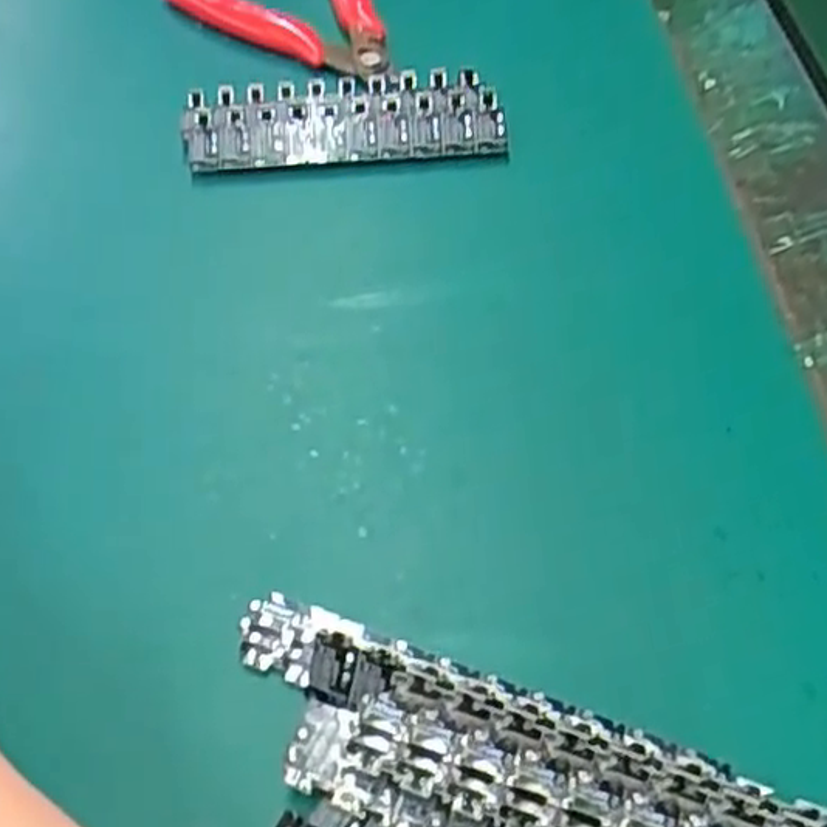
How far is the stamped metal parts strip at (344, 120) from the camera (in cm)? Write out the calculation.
Edges: (181, 130), (503, 110)
Actual size ~ 11.4 cm
Apparent size = sqrt((503 - 181)**2 + (130 - 110)**2) = 323 px
Focal length ~ 1030 px
Distance from the camera = focal length * actual size / apparent size = 1030 * 11.4 / 323 = 36.4 cm
